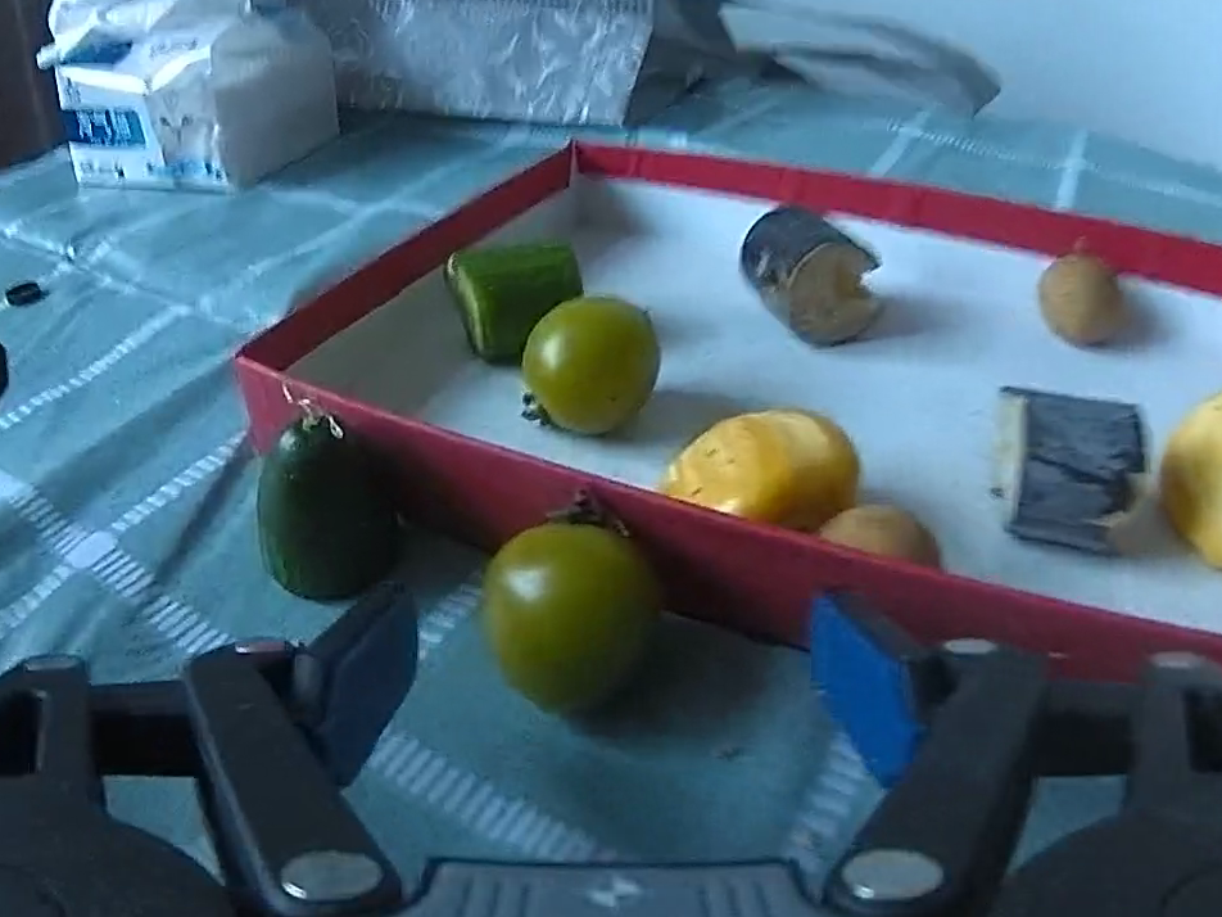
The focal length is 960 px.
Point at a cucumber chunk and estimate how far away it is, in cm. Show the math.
Position in the image: (516, 293)
Edges: (461, 318), (579, 273)
Apparent size = √((579 - 461)² + (318 - 273)²) = 126 px
True size ≈ 3.7 cm
Depth = focal length · true size / apparent size = 960 · 3.7 / 126 = 28.2 cm
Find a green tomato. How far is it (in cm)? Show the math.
Position in the image: (592, 364)
Edges: (570, 431), (610, 296)
Apparent size = √((610 - 570)² + (431 - 296)²) = 141 px
True size ≈ 3.6 cm
Depth = focal length · true size / apparent size = 960 · 3.6 / 141 = 24.5 cm
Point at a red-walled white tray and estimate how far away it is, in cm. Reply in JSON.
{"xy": [1057, 617], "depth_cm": 15.1}
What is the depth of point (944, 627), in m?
0.163
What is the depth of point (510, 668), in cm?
16.8
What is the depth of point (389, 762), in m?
0.168
